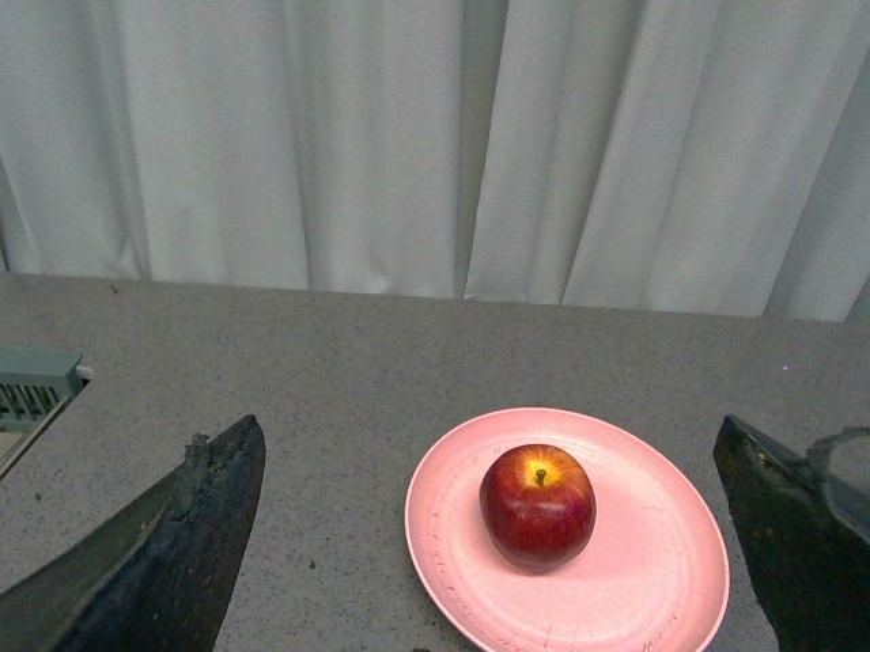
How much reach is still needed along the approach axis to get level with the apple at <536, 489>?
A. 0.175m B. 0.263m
A.

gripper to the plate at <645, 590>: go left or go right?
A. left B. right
B.

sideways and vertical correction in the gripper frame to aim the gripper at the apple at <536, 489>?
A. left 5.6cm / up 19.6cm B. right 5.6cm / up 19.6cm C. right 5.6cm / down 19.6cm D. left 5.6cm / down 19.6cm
C.

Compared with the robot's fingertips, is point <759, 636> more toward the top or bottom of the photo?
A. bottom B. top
A.

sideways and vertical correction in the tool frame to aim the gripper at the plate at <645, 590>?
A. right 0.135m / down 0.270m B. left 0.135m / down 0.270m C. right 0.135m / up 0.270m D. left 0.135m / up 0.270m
A.

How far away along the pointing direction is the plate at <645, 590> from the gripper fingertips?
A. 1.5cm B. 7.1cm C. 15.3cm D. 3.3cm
C.

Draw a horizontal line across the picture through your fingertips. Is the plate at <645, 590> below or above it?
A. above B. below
B.

